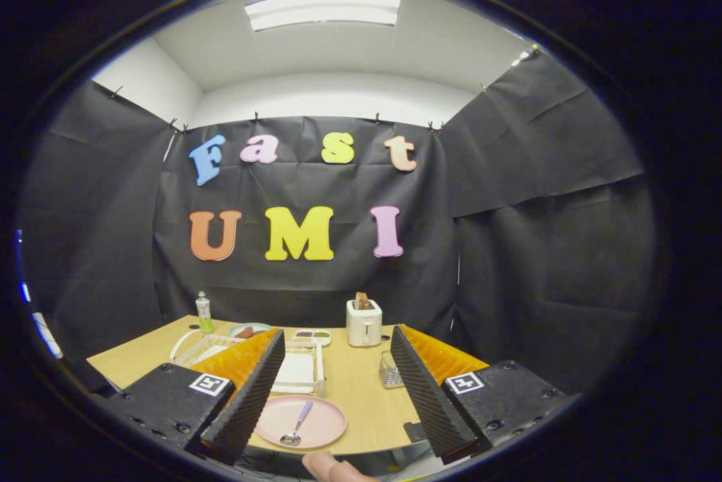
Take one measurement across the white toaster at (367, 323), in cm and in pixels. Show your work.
Actual span ≈ 12.6 cm
Edge pixels: (346, 323), (382, 323)
Span in the image = 382 − 346 = 36 px
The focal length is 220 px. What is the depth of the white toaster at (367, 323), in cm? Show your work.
Depth = focal length × actual span / span in the image = 220 × 12.6 / 36 = 77.0 cm
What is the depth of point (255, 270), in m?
1.006
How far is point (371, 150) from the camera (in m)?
1.117
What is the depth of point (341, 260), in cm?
105.3
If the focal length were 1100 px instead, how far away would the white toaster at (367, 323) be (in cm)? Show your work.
Depth = focal length × actual span / span in the image = 1100 × 12.6 / 36 = 385.0 cm
